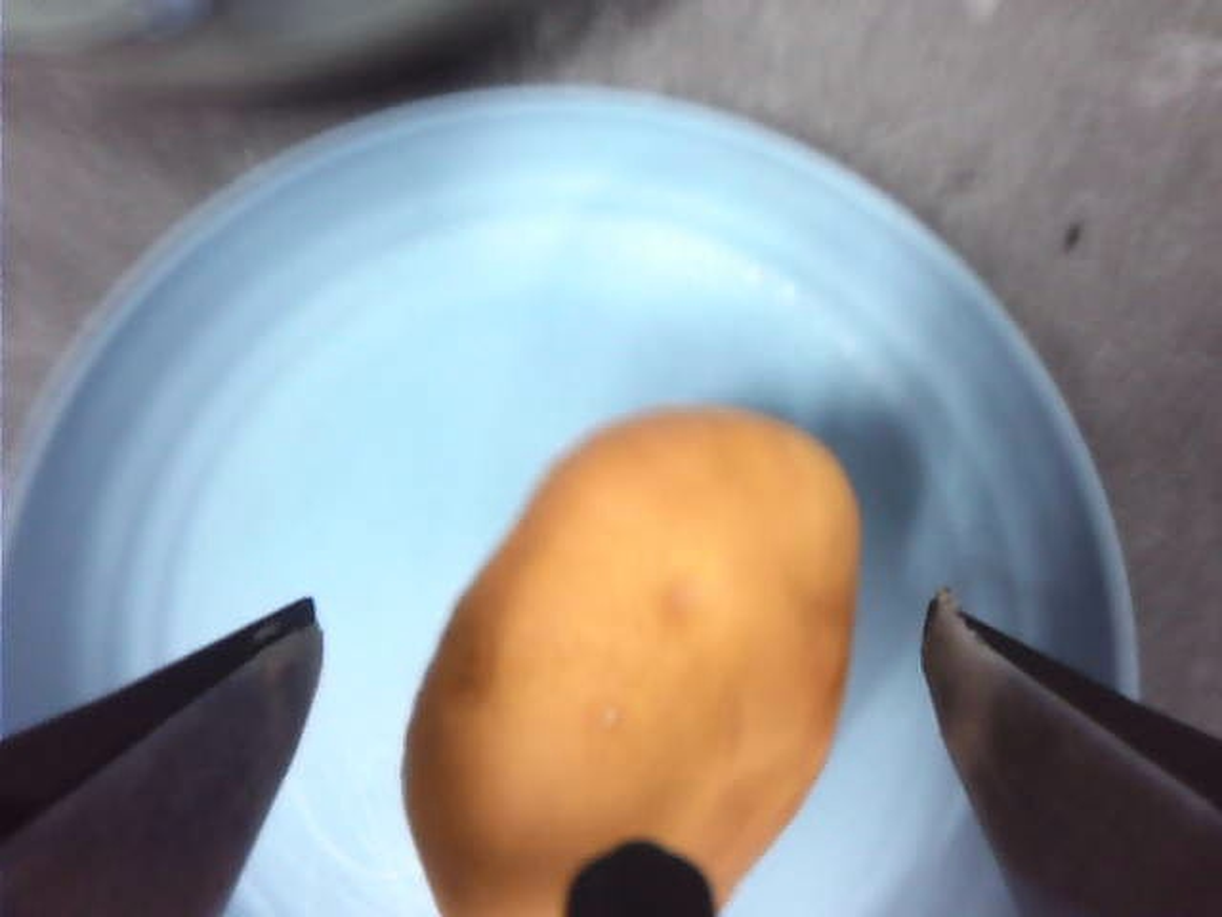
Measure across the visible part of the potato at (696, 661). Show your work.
Real size ≈ 5.9 cm
Edge pixels: (432, 661), (848, 661)
Size in pixels = 848 - 432 = 416 px
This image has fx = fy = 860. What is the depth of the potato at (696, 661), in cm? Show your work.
Distance from the camera = focal length · real size / size in pixels = 860 · 5.9 / 416 = 12.2 cm
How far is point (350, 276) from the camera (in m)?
0.177
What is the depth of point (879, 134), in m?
0.182
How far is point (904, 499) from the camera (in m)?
0.165
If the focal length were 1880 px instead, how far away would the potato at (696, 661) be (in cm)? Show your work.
Distance from the camera = focal length · real size / size in pixels = 1880 · 5.9 / 416 = 26.7 cm
